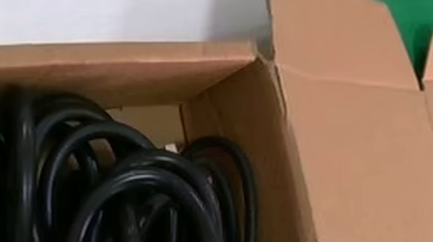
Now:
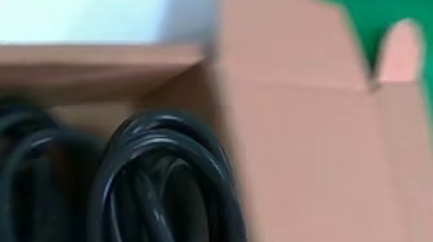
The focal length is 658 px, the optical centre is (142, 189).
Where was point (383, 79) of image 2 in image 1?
[431, 77]
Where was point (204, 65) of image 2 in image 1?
[255, 65]
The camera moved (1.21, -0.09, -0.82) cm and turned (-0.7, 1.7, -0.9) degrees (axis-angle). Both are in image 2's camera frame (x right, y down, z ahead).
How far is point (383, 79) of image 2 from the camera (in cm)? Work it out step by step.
In image 1: (431, 77)
Lens distortion: small
Without the rotation = (431, 77) rotated by (0.7, -1.7, 0.9) degrees = (410, 75)
Shift in x = 410 − 383 = 27 px
Pixels from centre = 410 − 142 = 268 px
Depth = (focal length × move right − pixels from centre × move ahead) / shift = (658 × 1.21 − 268 × (-0.82)) / 27 = (796.18 − (-219.76)) / 27 = 1015.94 / 27 = 37.6 cm
